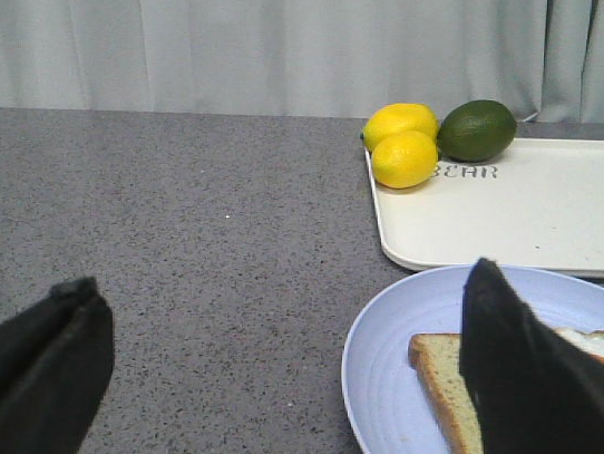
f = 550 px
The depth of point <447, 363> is 32.6 cm.
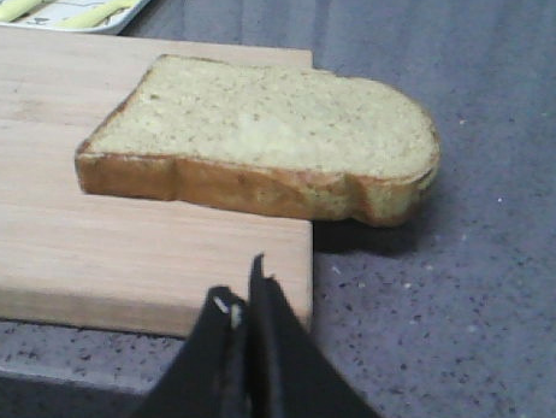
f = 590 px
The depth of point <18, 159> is 25.2 cm.
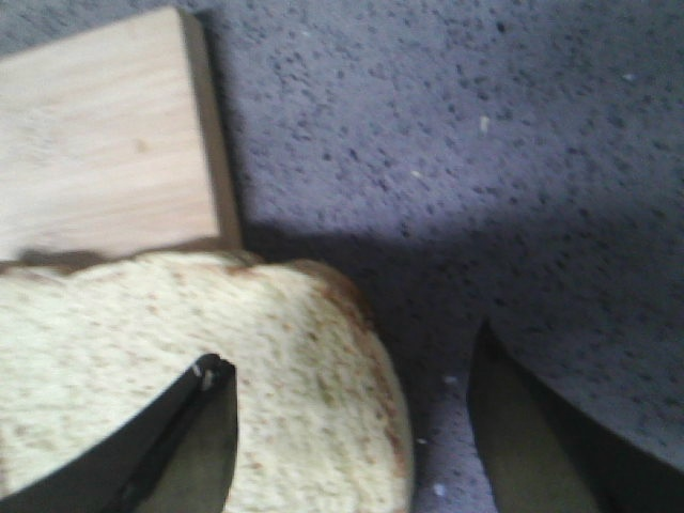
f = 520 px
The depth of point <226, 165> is 18.4 cm.
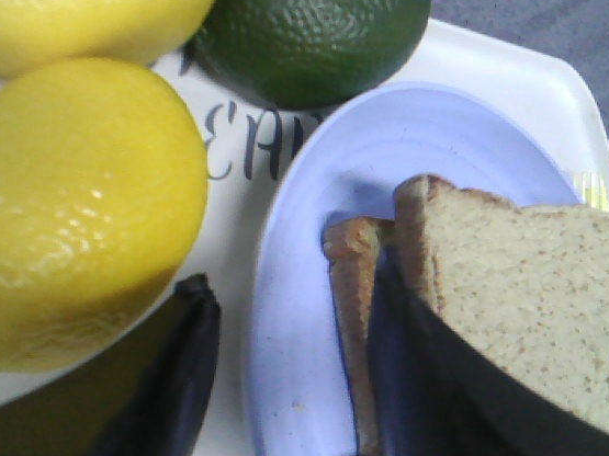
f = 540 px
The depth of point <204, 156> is 14.2 cm.
